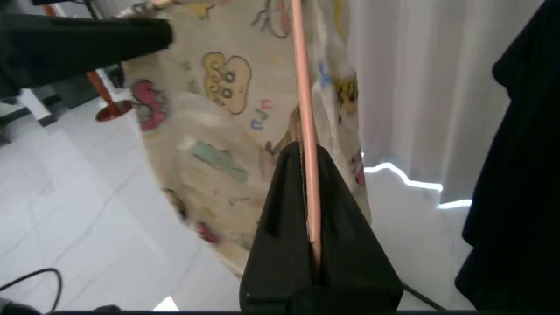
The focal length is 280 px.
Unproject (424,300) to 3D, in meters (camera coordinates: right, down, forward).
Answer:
(0.513, 0.499, 0.976)

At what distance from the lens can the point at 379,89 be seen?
1155mm

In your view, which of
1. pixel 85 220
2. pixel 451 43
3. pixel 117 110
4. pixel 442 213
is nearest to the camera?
pixel 451 43

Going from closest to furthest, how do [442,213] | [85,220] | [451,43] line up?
1. [451,43]
2. [442,213]
3. [85,220]

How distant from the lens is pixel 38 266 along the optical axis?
4.588ft

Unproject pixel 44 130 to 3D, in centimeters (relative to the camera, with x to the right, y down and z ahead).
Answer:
(-214.7, -25.0, 255.7)

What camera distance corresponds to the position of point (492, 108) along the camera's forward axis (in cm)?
89.7

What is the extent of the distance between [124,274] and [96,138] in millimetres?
1394

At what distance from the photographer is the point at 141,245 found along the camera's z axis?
1.364 m

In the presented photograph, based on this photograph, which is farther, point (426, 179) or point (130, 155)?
point (130, 155)

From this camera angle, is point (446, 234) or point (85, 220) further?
point (85, 220)

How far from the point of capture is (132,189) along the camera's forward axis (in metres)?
1.677

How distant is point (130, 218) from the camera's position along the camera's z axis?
4.960 ft

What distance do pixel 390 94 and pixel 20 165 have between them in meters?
2.708

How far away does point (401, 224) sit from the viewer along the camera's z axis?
1188 millimetres

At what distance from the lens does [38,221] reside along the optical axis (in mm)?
1654

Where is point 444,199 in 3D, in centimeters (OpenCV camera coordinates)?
(70.5, 17.7, 118.5)

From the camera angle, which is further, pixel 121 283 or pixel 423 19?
pixel 121 283

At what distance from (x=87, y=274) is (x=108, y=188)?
0.580 metres

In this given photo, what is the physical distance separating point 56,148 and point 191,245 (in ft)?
5.726

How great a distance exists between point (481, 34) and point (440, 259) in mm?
778

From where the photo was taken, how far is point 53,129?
8.284 feet

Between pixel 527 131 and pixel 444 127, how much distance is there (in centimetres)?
63.9
